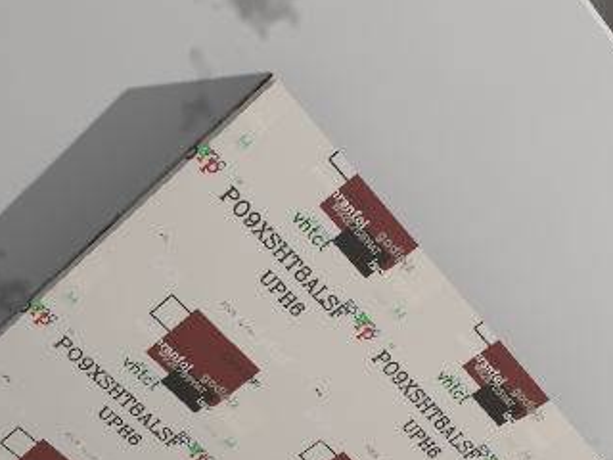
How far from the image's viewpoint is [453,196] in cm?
14.7

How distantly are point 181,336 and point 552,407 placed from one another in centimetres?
8.9

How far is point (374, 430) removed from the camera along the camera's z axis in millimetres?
144

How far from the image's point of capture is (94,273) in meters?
0.125

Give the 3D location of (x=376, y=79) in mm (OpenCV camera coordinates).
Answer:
(15, -33, 137)

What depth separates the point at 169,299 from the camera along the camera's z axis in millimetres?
128

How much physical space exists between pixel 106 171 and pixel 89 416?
58 millimetres

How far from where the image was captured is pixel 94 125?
0.133 m

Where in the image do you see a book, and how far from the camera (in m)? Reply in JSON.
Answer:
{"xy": [211, 393], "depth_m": 0.136}

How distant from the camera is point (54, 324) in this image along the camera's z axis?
127 mm

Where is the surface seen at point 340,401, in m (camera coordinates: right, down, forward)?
(0.008, 0.040, 0.140)

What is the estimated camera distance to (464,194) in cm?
14.7

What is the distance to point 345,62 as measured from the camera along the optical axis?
0.135 metres
